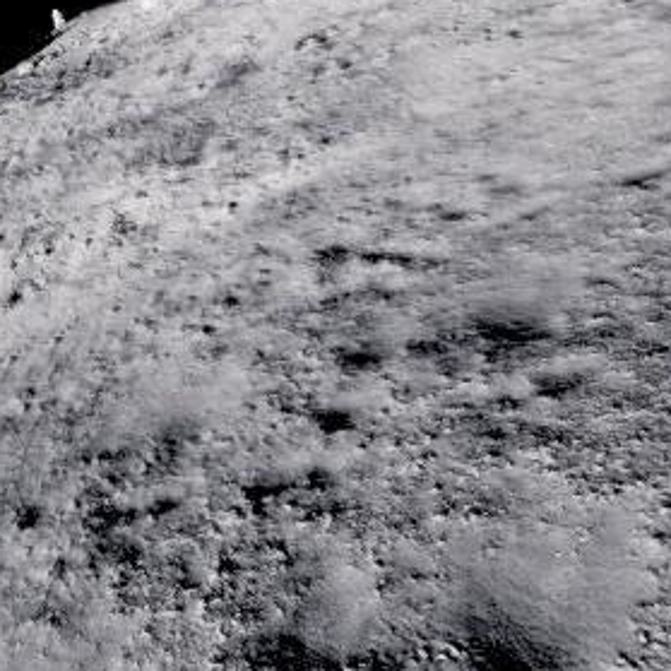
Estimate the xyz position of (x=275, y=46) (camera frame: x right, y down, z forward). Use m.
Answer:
(-2.03, -9.81, 28.23)

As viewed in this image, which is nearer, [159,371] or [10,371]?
[159,371]

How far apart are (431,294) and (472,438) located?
3276 millimetres

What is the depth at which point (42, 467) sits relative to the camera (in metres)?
10.4

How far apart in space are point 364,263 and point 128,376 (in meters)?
4.05

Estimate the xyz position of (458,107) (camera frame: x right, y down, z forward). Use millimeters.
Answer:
(2389, -4300, 15413)

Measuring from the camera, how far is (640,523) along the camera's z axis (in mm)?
4671

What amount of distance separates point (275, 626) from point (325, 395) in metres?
3.25

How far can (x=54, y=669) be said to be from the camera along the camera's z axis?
6211 mm

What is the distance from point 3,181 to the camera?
3324cm

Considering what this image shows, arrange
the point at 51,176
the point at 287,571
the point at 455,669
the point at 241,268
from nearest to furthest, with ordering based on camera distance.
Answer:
the point at 455,669 → the point at 287,571 → the point at 241,268 → the point at 51,176

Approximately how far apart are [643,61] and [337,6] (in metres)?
18.0

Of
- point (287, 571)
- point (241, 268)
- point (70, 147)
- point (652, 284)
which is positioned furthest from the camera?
point (70, 147)

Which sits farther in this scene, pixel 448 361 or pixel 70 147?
pixel 70 147

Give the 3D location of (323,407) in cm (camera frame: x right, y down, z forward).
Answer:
(-12, 79, 808)

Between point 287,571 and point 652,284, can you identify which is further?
point 652,284

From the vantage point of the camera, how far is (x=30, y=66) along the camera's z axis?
5901 cm

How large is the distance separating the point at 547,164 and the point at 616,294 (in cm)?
430

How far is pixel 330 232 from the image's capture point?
43.1 feet

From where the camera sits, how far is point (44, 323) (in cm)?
1704

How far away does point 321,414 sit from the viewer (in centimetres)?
796

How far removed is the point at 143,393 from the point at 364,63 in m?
13.1

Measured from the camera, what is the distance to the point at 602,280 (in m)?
7.67
